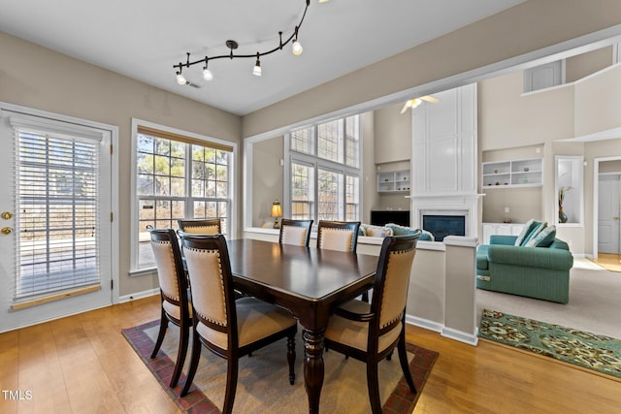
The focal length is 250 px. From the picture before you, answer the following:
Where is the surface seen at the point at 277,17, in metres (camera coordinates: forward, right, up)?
(2.11, -0.28, 1.60)

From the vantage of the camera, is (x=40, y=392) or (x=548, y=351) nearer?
(x=40, y=392)

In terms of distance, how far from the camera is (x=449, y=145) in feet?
20.6

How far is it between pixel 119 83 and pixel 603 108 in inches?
325

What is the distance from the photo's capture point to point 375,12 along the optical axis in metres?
2.04

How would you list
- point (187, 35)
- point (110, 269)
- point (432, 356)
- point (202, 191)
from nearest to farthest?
point (432, 356)
point (187, 35)
point (110, 269)
point (202, 191)

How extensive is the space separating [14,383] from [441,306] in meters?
3.30

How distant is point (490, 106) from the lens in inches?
244

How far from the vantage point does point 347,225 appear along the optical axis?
2414mm

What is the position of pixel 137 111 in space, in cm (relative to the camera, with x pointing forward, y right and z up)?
(314, -218, 121)

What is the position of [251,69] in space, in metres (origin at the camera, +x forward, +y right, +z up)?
(2.92, -0.69, 1.61)

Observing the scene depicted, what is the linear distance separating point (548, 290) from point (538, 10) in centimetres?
305

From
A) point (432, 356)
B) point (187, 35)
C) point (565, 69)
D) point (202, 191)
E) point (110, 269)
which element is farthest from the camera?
point (565, 69)

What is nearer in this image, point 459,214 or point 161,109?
point 161,109

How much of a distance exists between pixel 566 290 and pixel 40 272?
5.81 metres

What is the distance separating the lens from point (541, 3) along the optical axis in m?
1.81

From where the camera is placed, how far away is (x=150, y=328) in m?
2.41

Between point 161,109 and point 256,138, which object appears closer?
point 161,109

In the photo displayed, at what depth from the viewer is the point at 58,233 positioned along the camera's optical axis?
260cm

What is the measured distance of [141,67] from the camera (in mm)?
2844

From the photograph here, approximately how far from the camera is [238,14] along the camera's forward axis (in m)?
2.07

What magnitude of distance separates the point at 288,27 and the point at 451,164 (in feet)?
18.0

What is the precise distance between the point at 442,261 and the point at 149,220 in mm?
3512
